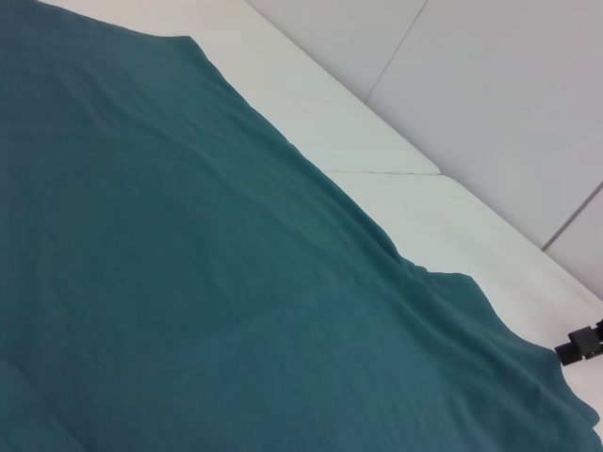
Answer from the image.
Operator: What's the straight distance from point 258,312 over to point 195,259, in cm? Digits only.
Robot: 5.6
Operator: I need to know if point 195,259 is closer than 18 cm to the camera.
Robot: No.
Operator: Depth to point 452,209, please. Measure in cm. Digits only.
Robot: 75.6
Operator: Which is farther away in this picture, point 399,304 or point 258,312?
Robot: point 399,304
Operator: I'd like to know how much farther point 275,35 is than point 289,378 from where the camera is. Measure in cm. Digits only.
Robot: 65.5
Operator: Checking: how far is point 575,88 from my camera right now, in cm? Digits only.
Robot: 75.8
